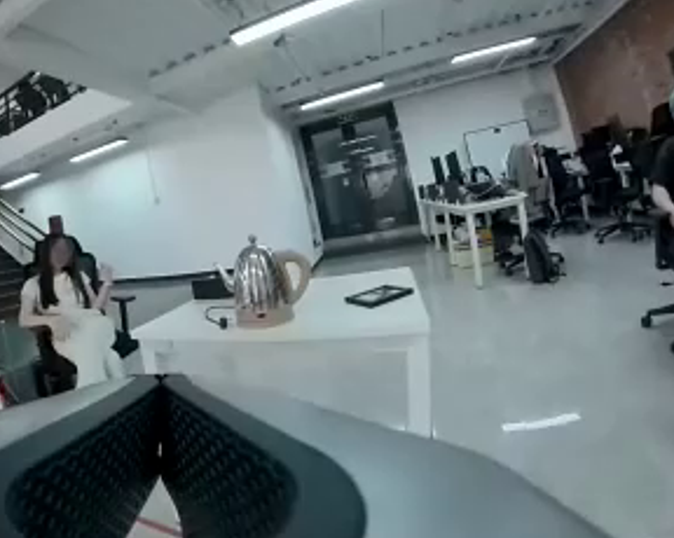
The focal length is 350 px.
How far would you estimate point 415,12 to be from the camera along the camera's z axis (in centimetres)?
350.2

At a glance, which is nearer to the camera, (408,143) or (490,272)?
(490,272)

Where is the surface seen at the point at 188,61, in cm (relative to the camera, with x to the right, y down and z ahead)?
(-137.9, -214.9, 305.1)

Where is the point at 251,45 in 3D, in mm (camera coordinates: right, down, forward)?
(-672, -2157, 3002)

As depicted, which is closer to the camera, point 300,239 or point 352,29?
point 352,29

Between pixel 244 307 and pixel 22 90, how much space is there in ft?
18.79

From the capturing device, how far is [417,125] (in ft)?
18.79

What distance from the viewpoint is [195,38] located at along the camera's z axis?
2.71 metres

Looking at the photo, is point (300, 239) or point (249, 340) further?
point (300, 239)

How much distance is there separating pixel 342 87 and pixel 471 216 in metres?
2.56

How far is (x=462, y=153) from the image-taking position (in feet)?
19.00

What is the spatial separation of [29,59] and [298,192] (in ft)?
12.87

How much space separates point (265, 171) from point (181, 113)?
1478 millimetres

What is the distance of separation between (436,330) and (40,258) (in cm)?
280.9

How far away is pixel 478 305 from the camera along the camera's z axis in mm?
3213

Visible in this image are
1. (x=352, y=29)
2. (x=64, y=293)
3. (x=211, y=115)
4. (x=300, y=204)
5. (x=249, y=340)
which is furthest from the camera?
(x=300, y=204)

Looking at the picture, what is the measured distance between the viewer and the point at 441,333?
9.329 feet

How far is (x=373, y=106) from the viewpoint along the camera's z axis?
18.094ft

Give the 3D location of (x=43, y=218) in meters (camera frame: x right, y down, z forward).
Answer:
(-4.918, -0.744, 4.599)

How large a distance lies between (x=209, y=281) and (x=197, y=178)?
3664mm

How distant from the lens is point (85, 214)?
4.56 metres

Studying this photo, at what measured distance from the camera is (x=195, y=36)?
2.66 metres

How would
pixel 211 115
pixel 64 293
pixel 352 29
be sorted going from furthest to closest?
pixel 211 115
pixel 352 29
pixel 64 293
